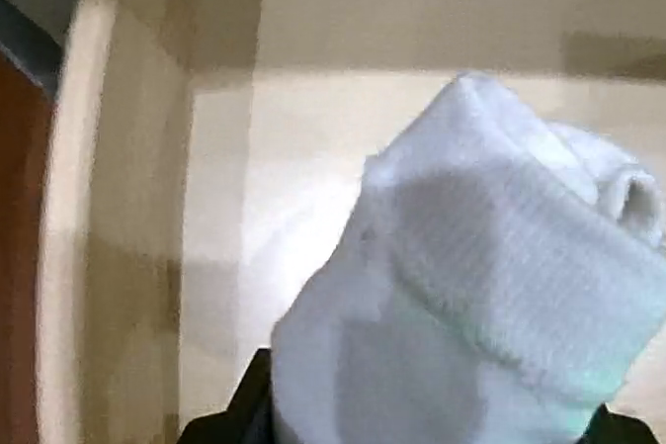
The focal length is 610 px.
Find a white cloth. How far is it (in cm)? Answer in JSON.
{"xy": [487, 300], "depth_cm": 8.5}
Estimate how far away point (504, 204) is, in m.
0.09
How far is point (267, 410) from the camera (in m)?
0.10
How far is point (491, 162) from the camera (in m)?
0.09
